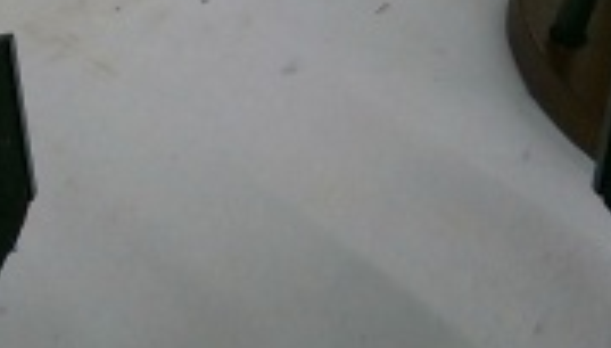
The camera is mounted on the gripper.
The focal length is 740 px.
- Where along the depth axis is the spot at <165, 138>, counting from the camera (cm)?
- Approximately 15.3 cm.
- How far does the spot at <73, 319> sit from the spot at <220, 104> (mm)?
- My estimate is 56 mm.
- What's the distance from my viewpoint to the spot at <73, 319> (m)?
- 0.127 m or so.
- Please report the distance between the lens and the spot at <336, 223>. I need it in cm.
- It's roughly 14.3 cm from the lens.
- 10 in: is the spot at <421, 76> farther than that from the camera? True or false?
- false
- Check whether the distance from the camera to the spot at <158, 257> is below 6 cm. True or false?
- false
